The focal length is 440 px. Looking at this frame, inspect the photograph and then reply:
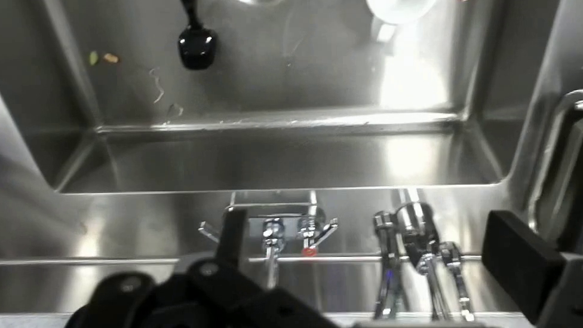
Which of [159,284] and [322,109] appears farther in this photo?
[322,109]

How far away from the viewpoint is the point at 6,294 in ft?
2.14

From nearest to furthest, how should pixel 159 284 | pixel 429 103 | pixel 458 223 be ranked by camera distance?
pixel 159 284, pixel 458 223, pixel 429 103

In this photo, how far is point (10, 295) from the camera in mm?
652

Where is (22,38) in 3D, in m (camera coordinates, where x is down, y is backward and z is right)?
(-0.165, -0.575, -0.353)

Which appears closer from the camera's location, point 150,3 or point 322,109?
point 150,3

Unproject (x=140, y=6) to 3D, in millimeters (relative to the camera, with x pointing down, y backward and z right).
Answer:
(-221, -621, -213)

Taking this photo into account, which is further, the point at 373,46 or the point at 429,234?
the point at 373,46

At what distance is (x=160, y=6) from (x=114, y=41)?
90 mm

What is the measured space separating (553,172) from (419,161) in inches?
6.61

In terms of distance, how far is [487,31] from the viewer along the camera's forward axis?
63.3 centimetres

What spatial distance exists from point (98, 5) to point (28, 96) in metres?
0.16

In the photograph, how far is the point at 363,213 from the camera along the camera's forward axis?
0.62 metres

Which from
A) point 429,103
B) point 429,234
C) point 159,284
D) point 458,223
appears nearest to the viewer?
point 159,284

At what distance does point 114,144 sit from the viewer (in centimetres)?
70.7

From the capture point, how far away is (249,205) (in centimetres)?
61.2

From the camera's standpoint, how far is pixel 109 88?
0.69m

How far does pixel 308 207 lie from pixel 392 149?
0.17 metres

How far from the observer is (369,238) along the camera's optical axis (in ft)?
2.15

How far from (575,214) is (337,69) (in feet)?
1.22

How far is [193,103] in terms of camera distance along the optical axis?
70.3 cm

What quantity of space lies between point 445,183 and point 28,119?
22.28 inches

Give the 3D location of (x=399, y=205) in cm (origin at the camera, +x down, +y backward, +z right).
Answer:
(5.8, -62.0, 15.3)
